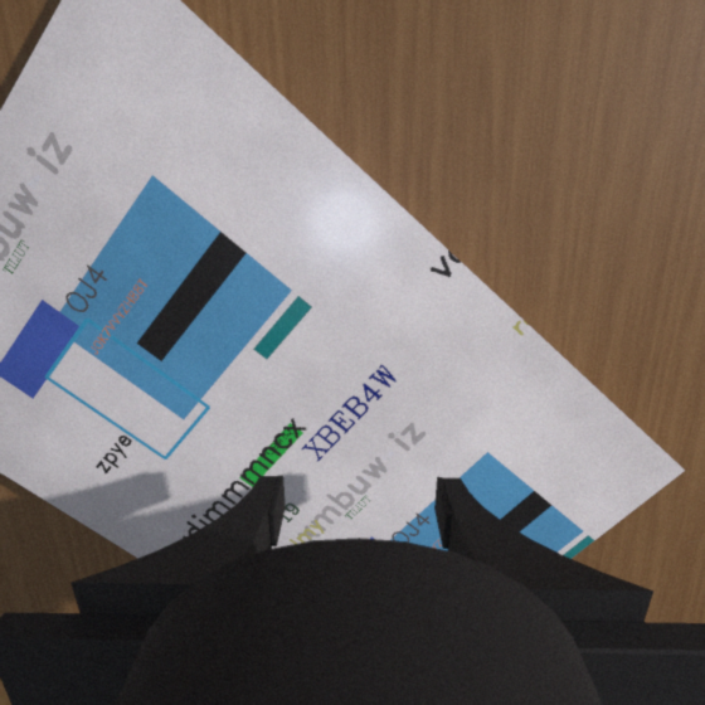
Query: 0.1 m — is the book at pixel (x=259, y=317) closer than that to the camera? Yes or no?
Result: no
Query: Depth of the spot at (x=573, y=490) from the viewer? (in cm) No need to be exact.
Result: 17 cm
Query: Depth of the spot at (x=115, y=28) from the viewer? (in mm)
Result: 124 mm
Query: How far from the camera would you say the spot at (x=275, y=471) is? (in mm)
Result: 169 mm
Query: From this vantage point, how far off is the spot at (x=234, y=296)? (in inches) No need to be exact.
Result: 6 in
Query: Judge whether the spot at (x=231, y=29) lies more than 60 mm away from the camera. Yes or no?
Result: yes
